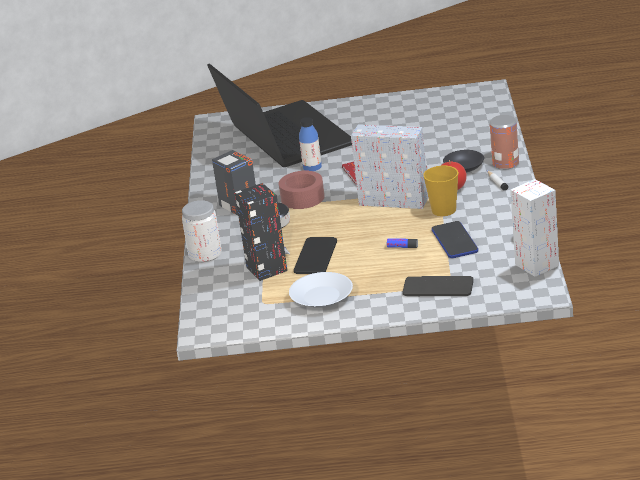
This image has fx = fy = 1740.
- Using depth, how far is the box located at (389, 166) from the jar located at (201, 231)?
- ~0.48 m
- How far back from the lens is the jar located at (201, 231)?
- ~4.00 m
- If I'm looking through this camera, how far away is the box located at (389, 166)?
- ~4.12 m
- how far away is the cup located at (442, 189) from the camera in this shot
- ~4.06 m
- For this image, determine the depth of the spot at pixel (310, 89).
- ~6.75 m
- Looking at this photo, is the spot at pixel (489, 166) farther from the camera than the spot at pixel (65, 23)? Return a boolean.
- false
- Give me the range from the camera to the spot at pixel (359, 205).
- ~4.20 m
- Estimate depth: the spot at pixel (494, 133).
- ~4.23 m
